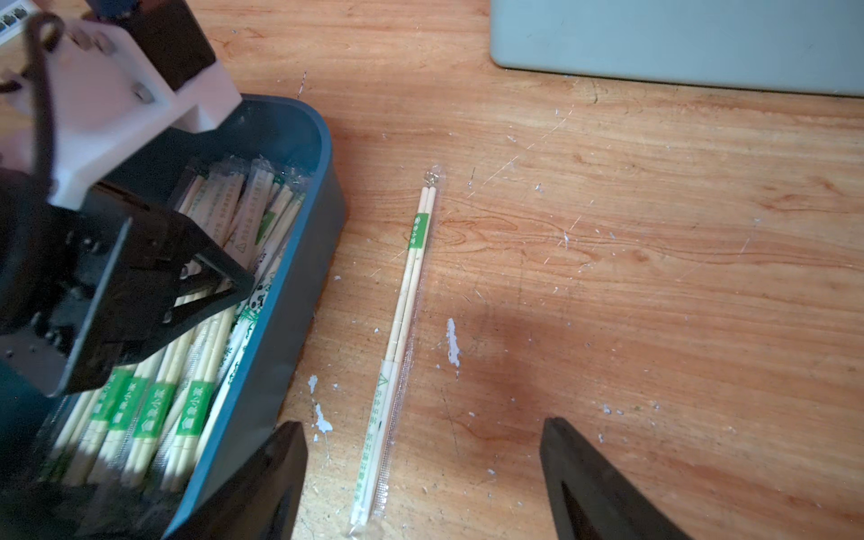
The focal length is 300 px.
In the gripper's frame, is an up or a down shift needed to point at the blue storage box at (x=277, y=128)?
Up.
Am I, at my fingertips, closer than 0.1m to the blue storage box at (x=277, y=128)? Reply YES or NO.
NO.
